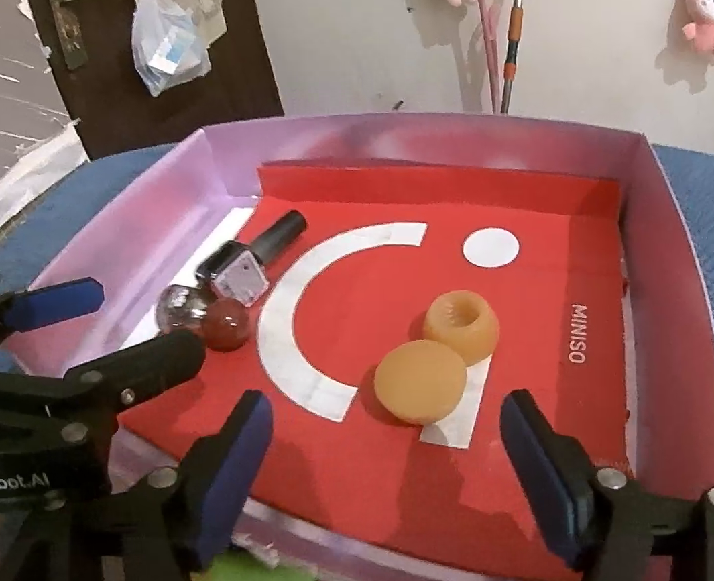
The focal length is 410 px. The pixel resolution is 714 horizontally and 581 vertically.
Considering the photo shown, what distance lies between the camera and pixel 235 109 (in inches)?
47.70

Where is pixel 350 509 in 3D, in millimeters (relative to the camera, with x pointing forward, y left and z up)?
(145, 3, -85)

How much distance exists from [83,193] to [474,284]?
0.531 m

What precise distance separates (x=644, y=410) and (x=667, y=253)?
0.067 m

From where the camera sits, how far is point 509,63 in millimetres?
920

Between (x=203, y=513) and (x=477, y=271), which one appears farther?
(x=477, y=271)

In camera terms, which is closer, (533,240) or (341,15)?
(533,240)

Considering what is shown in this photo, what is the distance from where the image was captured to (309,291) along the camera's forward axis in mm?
239

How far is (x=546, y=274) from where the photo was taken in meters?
0.206

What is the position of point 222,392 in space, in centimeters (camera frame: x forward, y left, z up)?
(19.8, 6.9, -5.2)

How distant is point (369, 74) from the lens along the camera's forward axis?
4.138 ft

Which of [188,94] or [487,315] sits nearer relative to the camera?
[487,315]

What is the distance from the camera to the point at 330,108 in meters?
1.412

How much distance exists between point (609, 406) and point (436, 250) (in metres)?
0.133

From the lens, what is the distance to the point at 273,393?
0.193 metres

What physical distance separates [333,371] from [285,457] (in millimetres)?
48

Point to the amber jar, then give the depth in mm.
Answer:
(461, 328), 175 mm

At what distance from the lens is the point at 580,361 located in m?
0.165
